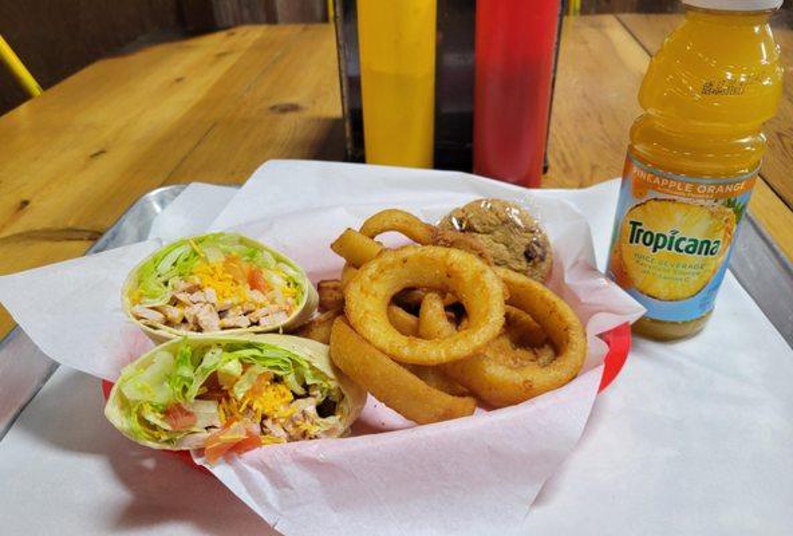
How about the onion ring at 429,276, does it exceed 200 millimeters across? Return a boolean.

false

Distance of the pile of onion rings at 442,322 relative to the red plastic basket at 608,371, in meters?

0.083 meters

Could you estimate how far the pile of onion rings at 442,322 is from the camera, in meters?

0.454 meters

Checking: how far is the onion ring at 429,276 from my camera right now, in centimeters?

47.6 centimeters

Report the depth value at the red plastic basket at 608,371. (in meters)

0.458 meters

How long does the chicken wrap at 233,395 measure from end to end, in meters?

0.114 meters

